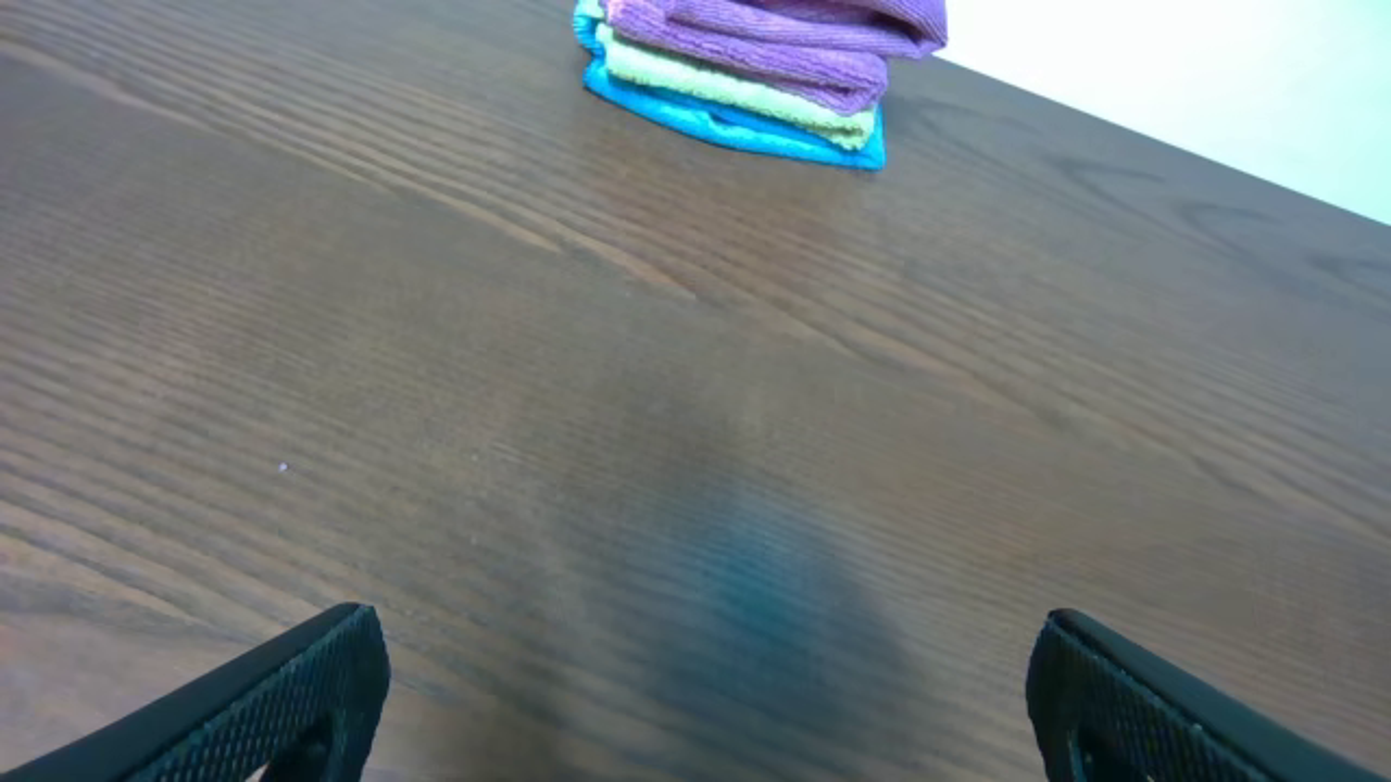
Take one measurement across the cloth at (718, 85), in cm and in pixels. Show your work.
True size ≈ 14.9 cm
Opposite edges: (604, 49), (871, 135)
Apparent size = sqrt((871 - 604)^2 + (135 - 49)^2) = 281 px
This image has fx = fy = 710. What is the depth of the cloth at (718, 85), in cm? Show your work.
Distance = focal length * true size / apparent size = 710 * 14.9 / 281 = 37.6 cm
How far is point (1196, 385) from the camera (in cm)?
35.7
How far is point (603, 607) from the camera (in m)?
0.21
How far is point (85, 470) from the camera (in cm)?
20.0
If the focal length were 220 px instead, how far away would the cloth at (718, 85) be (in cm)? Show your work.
Distance = focal length * true size / apparent size = 220 * 14.9 / 281 = 11.7 cm
